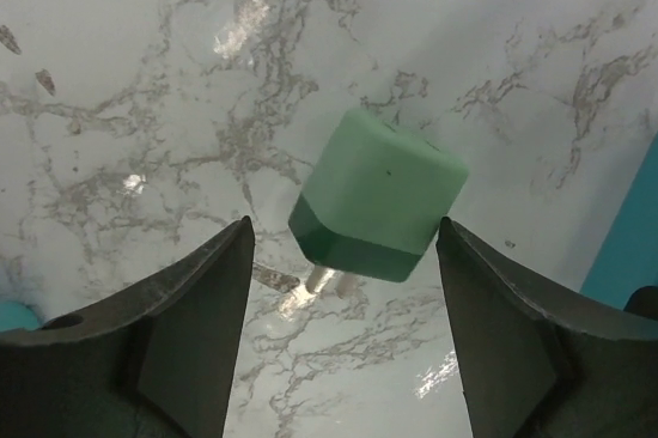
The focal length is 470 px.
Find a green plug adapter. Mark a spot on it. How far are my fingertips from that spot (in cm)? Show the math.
Where the fingertips would meet: pixel (344, 231), depth: about 14.9 cm
Green plug adapter: pixel (377, 192), depth: about 13.9 cm
Forward = object depth - fingertip depth = 13.9 - 14.9 = -1.0 cm
Right of the fingertips: about 1.0 cm
Down from the fingertips: about -1.3 cm
Total distance = sqrt(forward^2 + right^2 + down^2) = sqrt((-1.0)^2 + 1.0^2 + (-1.3)^2) = 1.9 cm
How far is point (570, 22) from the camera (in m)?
0.151
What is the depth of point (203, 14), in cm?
15.7
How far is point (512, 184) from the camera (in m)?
0.167
